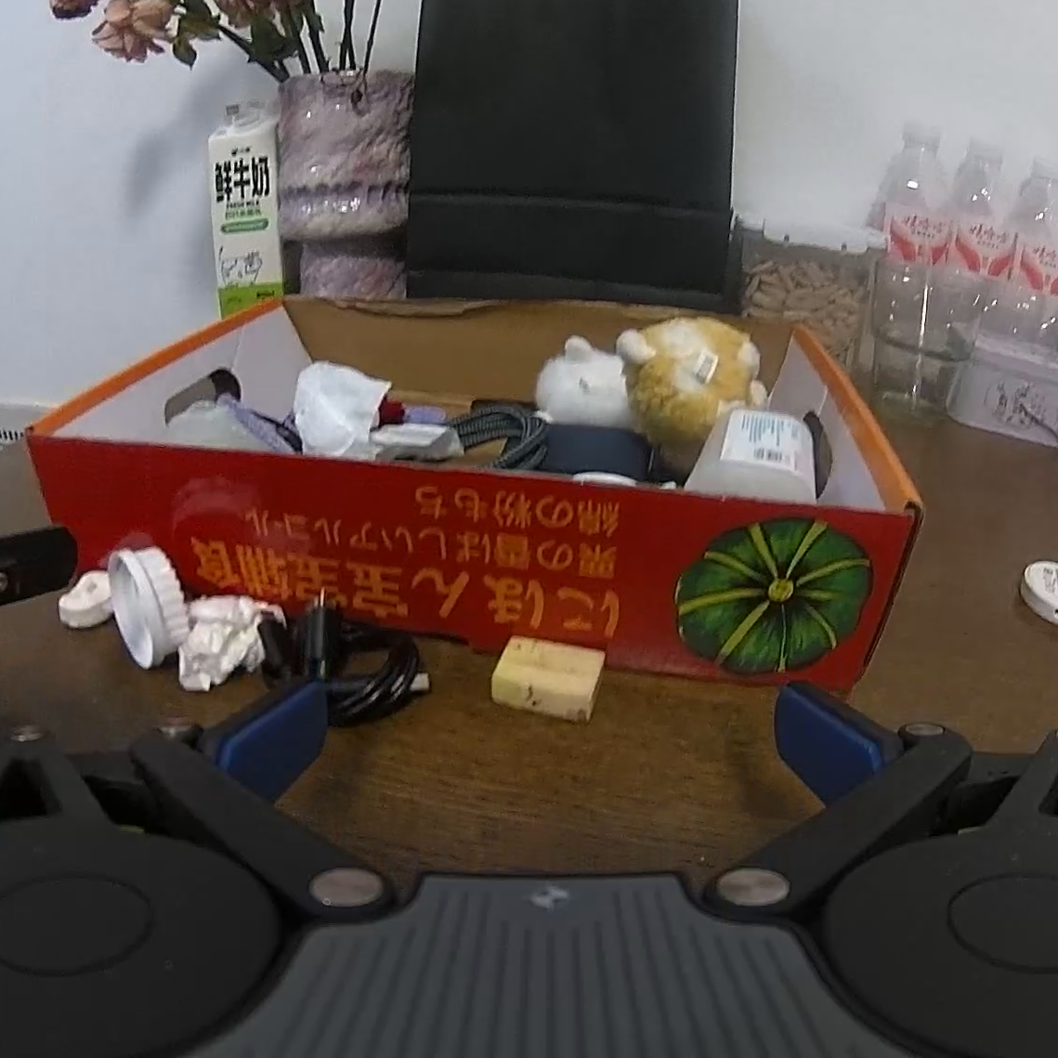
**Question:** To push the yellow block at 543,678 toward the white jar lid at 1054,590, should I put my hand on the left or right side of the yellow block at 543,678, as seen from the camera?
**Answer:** left

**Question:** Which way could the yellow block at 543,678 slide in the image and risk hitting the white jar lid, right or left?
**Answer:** right

